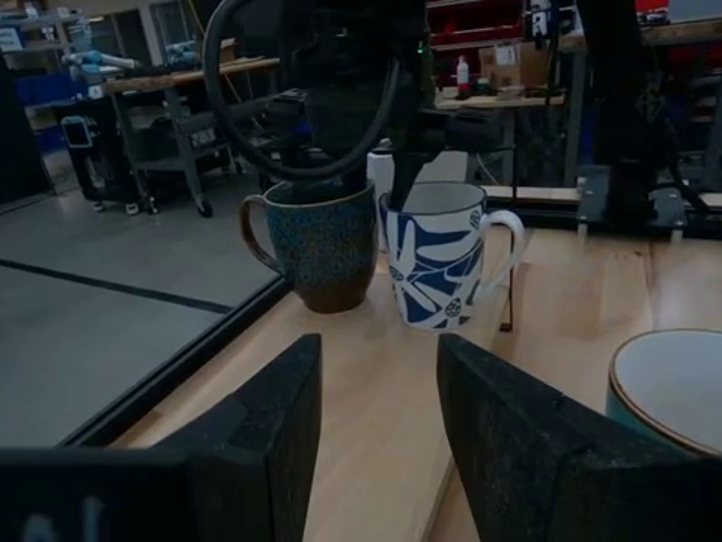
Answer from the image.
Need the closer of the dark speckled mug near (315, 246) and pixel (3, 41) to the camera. The dark speckled mug near (315, 246).
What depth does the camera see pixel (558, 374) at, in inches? I'd estimate 16.7 in.
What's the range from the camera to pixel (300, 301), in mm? 496 mm from the camera.
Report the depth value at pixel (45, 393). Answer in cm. About 182.9 cm from the camera.
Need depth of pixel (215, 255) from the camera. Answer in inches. It's about 113.1 in away.
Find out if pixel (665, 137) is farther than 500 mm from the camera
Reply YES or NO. YES.
